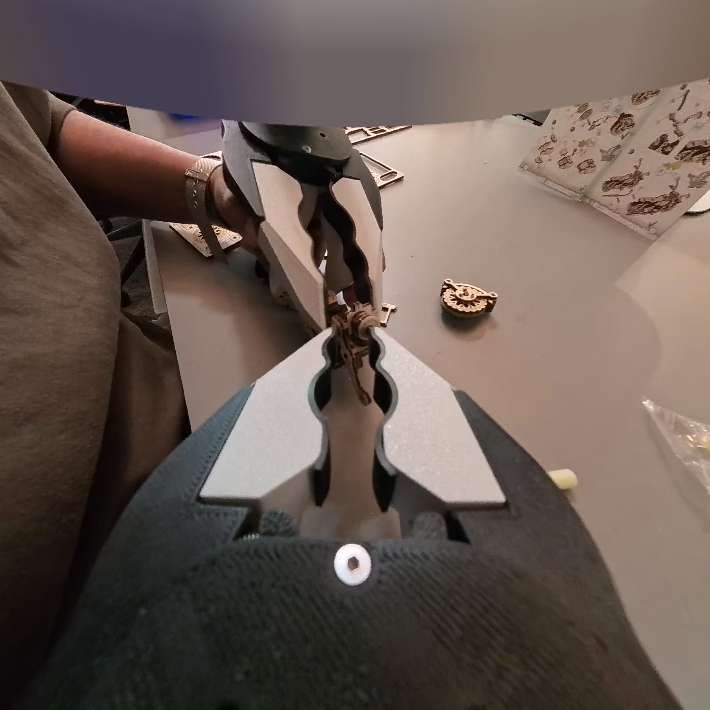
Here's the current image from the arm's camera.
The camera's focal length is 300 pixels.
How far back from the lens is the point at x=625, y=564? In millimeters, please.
152 mm
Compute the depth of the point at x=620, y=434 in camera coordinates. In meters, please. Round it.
0.19 m
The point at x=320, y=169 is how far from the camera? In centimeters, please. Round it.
19 cm
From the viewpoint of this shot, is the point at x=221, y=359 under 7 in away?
nope
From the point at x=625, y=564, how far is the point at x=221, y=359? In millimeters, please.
270 mm
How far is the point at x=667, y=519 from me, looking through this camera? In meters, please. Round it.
0.16 m
